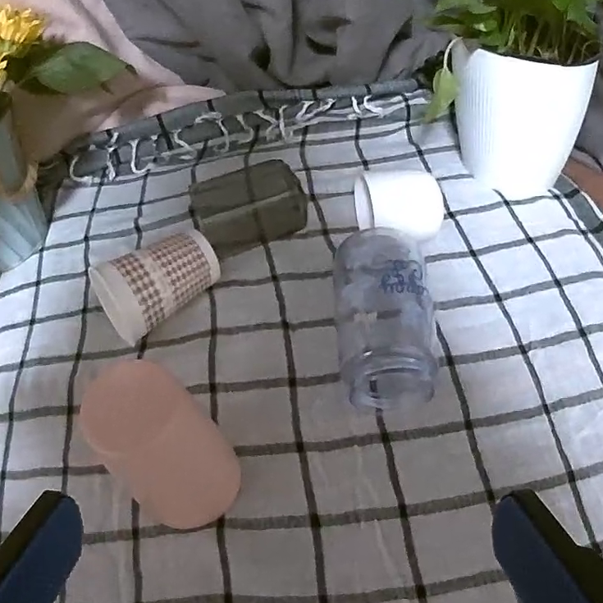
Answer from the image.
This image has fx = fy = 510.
[request] The dark tinted cup is how far from the camera?
[reply] roughly 42.0 cm
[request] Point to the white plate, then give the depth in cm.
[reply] white plate not found
[request] please estimate depth for the checked cloth at pixel [361, 508]
[reply] roughly 30.5 cm
[request] At which pixel can you see a small white cup, and how far away, in cm?
[reply] [398, 203], 38.2 cm
[request] Does the photo show a white potted plant? (yes/no)
[reply] yes
